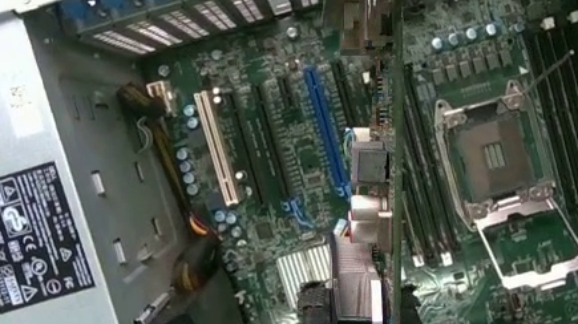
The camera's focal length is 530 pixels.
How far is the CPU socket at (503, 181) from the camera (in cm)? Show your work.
Real span ≈ 13.7 cm
Edge pixels: (475, 104), (542, 288)
Span in pixels = √((542 − 475)² + (288 − 104)²) = 196 px
Depth = focal length × real span / span in pixels = 530 × 13.7 / 196 = 37.0 cm
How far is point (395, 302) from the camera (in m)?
0.12
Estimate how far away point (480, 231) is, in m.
0.37
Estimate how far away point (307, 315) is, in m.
0.13
